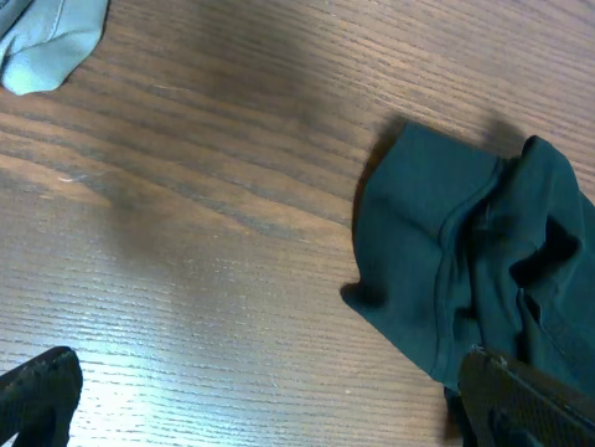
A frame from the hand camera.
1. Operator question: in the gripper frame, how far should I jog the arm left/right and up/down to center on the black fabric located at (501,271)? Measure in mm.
Right by 141 millimeters, down by 63 millimeters
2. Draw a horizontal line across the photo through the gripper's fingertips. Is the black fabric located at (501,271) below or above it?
Above
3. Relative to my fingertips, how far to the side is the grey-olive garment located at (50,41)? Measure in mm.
Left by 108 millimeters
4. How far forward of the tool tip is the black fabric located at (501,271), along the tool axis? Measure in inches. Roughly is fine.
About 5 inches
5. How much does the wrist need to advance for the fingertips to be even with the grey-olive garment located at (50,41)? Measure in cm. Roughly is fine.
About 14 centimeters
